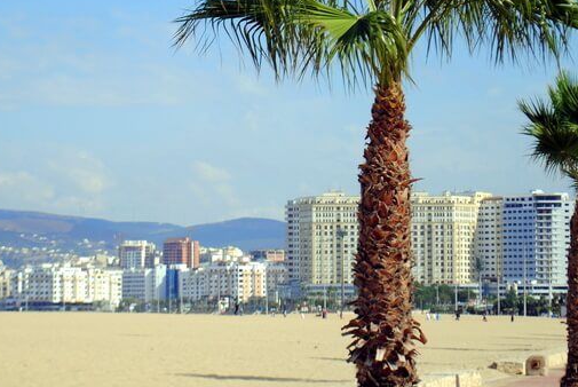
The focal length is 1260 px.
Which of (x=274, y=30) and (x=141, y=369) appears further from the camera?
(x=141, y=369)

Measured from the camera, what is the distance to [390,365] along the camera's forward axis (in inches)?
377

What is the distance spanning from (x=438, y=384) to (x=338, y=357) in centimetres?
1596

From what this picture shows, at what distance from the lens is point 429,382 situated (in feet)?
60.8

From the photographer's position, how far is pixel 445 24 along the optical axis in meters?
10.5

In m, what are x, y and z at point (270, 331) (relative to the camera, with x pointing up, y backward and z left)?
(-6.60, -60.60, 0.89)

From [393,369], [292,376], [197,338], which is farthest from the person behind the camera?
[197,338]

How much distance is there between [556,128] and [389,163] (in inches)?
415

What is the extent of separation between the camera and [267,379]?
24713mm

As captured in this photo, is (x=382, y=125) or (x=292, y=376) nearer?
(x=382, y=125)

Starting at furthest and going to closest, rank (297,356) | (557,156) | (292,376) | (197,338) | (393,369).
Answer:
1. (197,338)
2. (297,356)
3. (292,376)
4. (557,156)
5. (393,369)

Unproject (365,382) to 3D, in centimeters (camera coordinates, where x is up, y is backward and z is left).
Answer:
(-144, -971, -58)

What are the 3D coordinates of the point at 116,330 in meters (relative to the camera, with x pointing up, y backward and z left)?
(-6.47, -59.25, 8.16)

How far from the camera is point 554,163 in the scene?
20.1 m

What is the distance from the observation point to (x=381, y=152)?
9663mm

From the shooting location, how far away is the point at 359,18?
9322mm

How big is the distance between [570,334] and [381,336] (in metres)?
11.9

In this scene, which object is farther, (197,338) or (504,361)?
(197,338)

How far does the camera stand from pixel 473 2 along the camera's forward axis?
1030cm

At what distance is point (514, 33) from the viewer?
34.9ft

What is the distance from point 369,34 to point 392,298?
1989mm

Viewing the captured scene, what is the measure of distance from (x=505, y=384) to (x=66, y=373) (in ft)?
28.9

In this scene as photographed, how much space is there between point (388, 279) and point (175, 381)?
1463 centimetres
